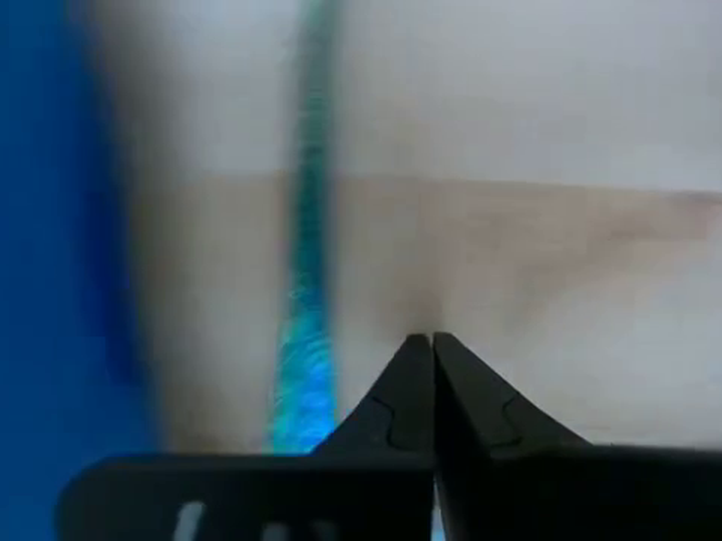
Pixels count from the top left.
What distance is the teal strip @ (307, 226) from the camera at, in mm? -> About 106 mm from the camera.
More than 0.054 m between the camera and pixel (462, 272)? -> Yep
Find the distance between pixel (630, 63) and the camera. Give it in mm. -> Depth: 99 mm.
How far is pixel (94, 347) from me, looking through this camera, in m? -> About 0.107 m.
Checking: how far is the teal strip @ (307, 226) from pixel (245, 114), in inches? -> Somewhere around 1.0 in.
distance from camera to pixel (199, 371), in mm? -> Approximately 116 mm.
